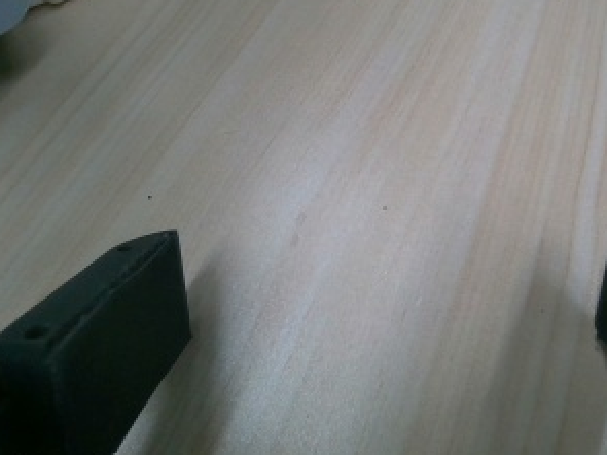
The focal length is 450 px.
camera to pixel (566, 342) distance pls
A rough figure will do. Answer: around 92 mm
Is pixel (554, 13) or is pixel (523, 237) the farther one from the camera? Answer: pixel (554, 13)
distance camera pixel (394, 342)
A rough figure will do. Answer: around 95 mm
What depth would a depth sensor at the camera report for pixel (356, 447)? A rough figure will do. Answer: around 87 mm
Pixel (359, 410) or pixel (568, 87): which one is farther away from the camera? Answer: pixel (568, 87)
